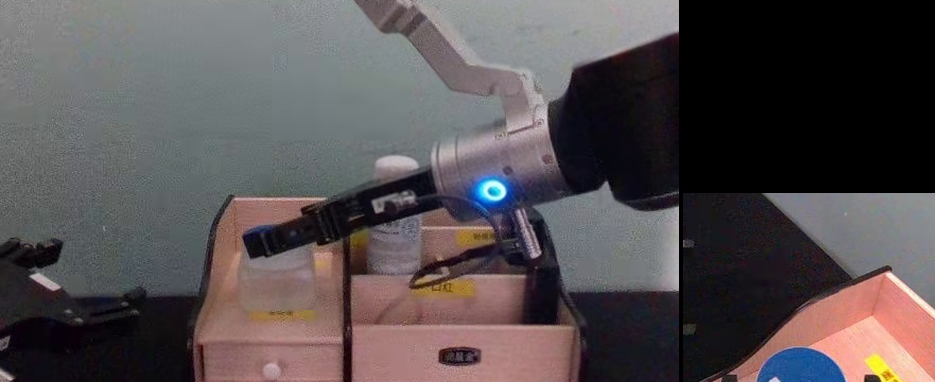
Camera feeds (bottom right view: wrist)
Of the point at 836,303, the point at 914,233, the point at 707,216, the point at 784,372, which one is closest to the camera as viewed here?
the point at 784,372

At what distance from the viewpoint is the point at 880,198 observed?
0.361 meters

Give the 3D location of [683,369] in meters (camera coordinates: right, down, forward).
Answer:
(-0.136, 0.089, 0.329)

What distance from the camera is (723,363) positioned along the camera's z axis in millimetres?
341

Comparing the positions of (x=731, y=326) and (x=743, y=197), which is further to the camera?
(x=743, y=197)

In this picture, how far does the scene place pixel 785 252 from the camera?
1.593ft

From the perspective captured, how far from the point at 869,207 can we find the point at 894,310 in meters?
0.165

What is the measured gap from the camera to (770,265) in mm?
463

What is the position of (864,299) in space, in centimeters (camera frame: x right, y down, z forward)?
(4.6, 1.0, 26.6)

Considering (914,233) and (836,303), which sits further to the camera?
(914,233)

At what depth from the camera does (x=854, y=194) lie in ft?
1.294

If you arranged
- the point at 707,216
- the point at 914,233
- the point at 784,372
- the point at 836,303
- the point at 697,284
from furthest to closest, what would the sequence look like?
the point at 707,216 → the point at 697,284 → the point at 914,233 → the point at 836,303 → the point at 784,372

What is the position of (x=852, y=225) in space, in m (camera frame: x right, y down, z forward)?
(0.057, -0.083, 0.421)

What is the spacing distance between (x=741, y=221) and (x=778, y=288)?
0.578ft

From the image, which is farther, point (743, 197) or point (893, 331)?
point (743, 197)

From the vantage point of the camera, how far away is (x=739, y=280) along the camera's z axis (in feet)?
1.422

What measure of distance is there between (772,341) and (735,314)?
0.567ft

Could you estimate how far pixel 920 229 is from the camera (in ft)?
1.080

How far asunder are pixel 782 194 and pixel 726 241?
137 millimetres

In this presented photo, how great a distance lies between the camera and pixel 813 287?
17.18 inches

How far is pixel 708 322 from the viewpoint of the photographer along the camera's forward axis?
1.239ft

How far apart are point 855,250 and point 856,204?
0.066m

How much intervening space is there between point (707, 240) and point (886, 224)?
0.283 meters
